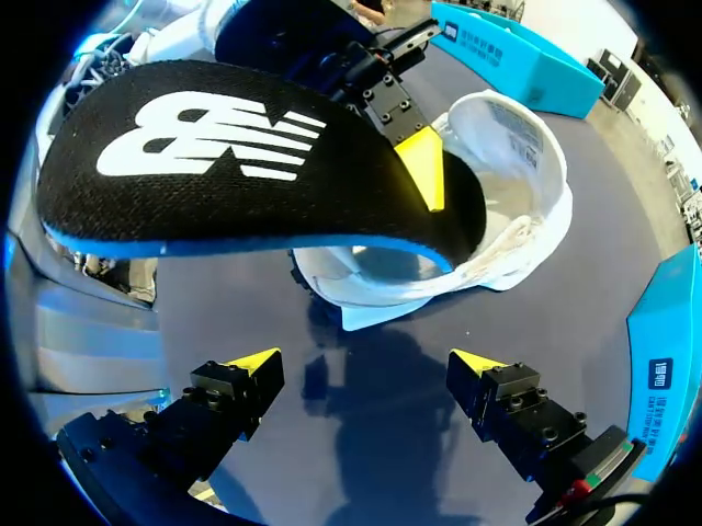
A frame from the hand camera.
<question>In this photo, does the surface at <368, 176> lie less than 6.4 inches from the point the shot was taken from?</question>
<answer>yes</answer>
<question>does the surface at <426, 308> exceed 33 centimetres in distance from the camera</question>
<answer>no</answer>
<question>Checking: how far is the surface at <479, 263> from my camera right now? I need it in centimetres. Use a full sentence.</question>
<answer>Along the camera's viewing axis, the surface at <479, 263> is 11.2 centimetres out.</answer>
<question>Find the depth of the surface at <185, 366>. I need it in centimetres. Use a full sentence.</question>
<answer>Measured from the camera, the surface at <185, 366> is 19.6 centimetres away.</answer>
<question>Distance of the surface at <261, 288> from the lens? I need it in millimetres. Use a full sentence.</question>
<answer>The surface at <261, 288> lies at roughly 216 millimetres from the camera.</answer>
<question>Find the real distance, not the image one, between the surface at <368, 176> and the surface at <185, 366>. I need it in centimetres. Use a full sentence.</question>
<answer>A string stretched from the surface at <368, 176> to the surface at <185, 366> would measure 29.0 centimetres.</answer>
